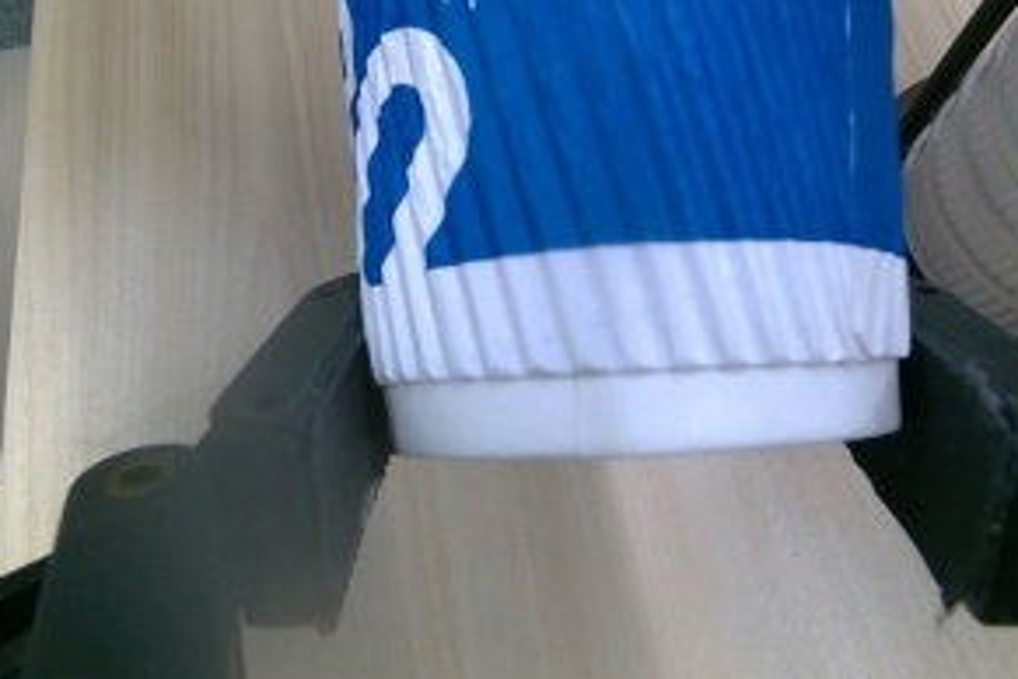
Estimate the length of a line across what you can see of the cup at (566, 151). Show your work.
True size ≈ 5.1 cm
Edges: (359, 164), (893, 133)
Size in the image = √((893 − 359)² + (164 − 133)²) = 535 px
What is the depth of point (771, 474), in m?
0.187
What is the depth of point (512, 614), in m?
0.175
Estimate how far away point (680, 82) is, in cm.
6.4
